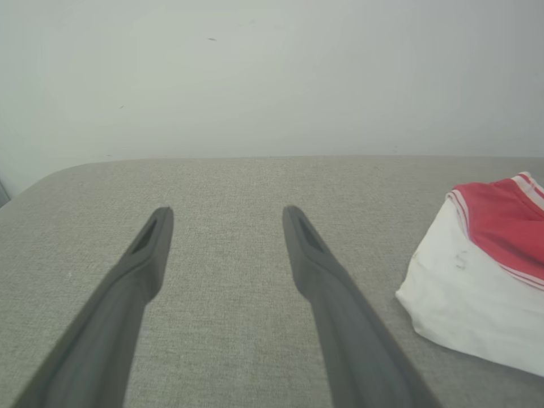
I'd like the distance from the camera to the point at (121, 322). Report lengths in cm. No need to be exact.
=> Approximately 6 centimeters
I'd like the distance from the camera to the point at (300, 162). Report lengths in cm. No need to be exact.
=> Approximately 42 centimeters
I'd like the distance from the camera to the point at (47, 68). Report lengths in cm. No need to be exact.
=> Approximately 50 centimeters
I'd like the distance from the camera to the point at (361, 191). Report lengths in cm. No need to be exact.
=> Approximately 34 centimeters
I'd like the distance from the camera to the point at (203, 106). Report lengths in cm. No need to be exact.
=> Approximately 56 centimeters
